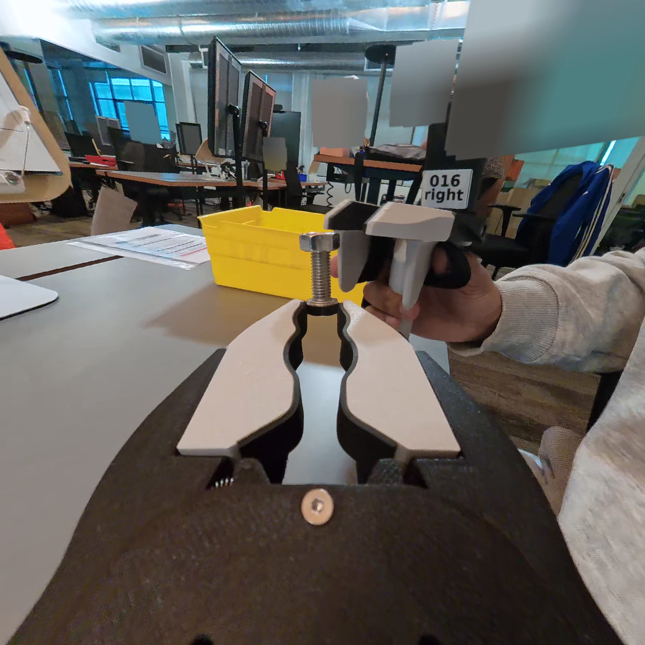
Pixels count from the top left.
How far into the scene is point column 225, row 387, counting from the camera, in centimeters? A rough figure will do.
Somewhere near 8 cm.
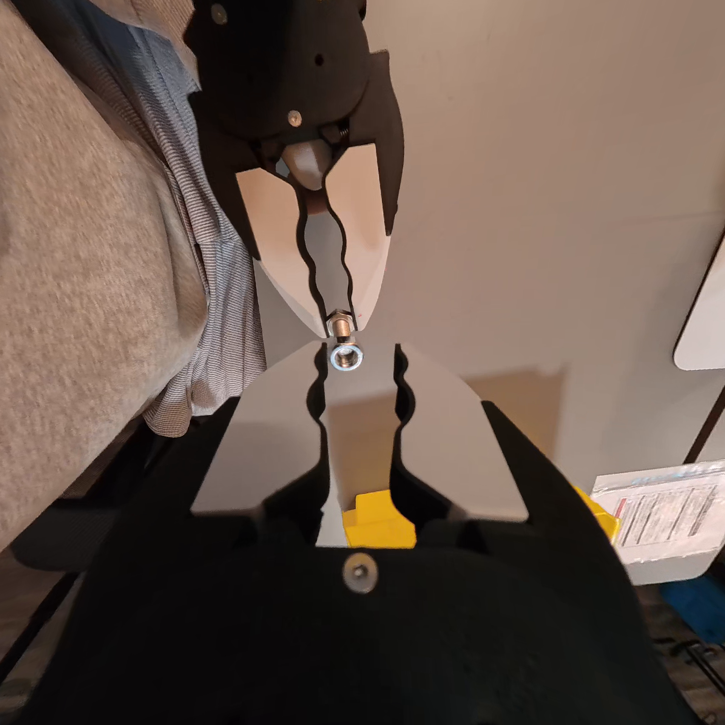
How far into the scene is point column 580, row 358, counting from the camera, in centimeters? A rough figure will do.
Somewhere near 36 cm.
